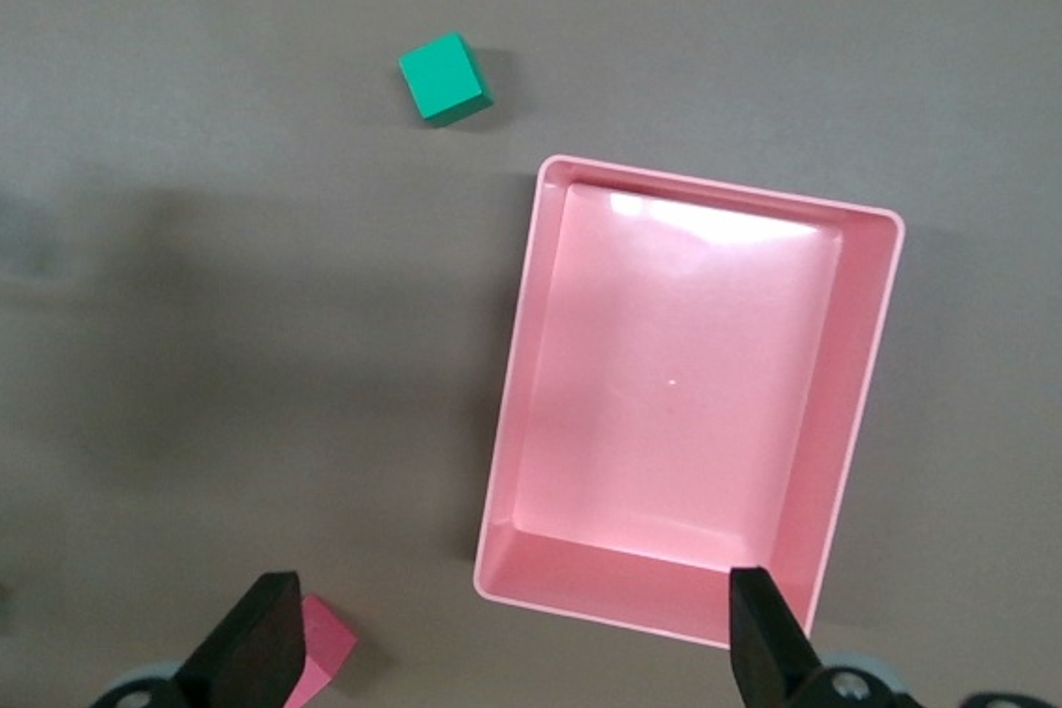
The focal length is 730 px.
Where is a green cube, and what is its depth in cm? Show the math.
Pixel: (441, 70)
Edge pixels: (429, 44), (462, 117)
Apparent size = √((462 − 429)² + (117 − 44)²) = 80 px
Real size ≈ 5.7 cm
Depth = focal length × real size / apparent size = 730 × 5.7 / 80 = 52.0 cm
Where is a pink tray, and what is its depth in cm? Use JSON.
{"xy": [699, 321], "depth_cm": 58.2}
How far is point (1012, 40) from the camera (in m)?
0.533
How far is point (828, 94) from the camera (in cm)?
55.0
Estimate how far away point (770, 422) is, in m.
0.587
